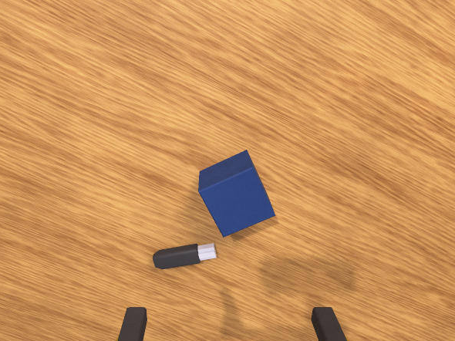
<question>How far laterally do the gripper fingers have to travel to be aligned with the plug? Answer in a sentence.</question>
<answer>I need to move sideways to line up with the plug, and the move is 1 inch to the left.</answer>
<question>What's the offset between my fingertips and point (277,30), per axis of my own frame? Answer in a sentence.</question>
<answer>Reaching point (277,30) means the fingers travel 2 inches to the right, 4 inches up and 6 inches forward.</answer>
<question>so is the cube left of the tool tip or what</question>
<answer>no</answer>
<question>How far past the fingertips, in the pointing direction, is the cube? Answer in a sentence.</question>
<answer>Only counting the approach direction, the cube is forward of the fingertip plane by 5 inches.</answer>
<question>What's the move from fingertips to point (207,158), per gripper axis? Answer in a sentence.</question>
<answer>For the jaws to reach point (207,158), they need to travel 0 inches to the left, 0 inches up and 6 inches forward.</answer>
